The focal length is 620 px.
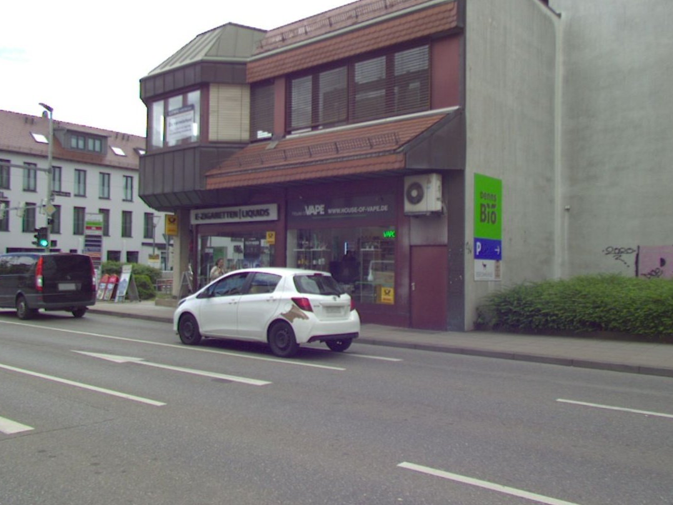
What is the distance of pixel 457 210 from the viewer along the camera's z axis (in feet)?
47.9

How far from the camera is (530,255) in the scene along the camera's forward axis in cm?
1747

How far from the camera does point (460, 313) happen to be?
14.4 meters

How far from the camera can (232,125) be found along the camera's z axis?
61.9ft

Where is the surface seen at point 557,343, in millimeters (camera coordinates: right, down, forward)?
(4499, 1799, 12943)

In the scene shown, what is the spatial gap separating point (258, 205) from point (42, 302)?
257 inches

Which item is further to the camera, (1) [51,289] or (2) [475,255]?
(1) [51,289]

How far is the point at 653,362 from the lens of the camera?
33.6 ft

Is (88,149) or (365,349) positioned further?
(88,149)

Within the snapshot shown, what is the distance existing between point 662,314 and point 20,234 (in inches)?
1905

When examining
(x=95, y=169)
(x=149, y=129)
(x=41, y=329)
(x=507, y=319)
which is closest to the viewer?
(x=507, y=319)

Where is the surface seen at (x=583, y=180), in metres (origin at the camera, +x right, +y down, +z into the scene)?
(7.30, -2.08, 18.69)

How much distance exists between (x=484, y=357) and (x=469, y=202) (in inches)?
178

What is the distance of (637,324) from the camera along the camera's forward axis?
1262 cm

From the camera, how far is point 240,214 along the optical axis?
18940 millimetres

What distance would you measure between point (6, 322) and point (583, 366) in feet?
50.5

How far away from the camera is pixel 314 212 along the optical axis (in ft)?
56.8

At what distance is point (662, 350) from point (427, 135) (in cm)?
635

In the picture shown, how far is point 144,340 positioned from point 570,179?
42.8ft

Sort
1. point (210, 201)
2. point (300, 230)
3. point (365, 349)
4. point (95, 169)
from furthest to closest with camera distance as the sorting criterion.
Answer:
1. point (95, 169)
2. point (210, 201)
3. point (300, 230)
4. point (365, 349)

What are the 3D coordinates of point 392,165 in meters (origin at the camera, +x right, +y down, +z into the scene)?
(1.29, -1.93, 14.36)

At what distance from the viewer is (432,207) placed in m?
14.5

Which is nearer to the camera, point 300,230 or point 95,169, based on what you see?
point 300,230
